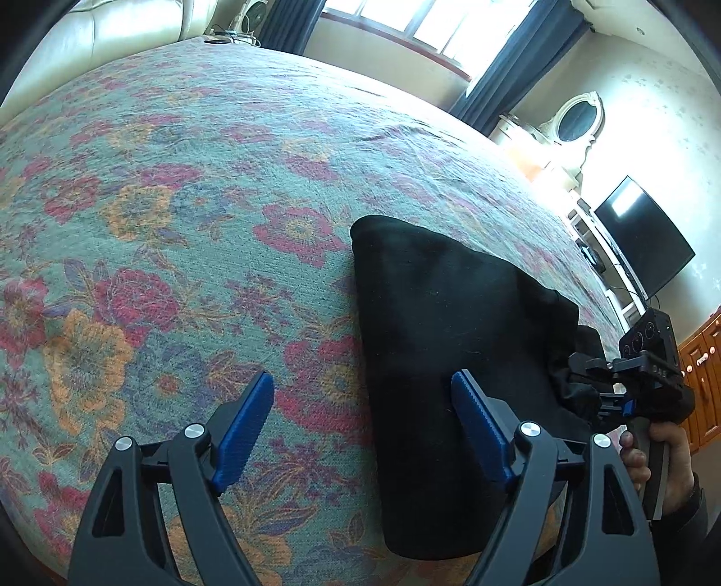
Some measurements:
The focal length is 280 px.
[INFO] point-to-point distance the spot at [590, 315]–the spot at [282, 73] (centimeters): 105.8
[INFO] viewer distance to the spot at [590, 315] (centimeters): 49.6
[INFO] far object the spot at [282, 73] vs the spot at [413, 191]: spot at [282, 73]
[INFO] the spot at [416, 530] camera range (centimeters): 10.4
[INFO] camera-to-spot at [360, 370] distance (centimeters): 18.5
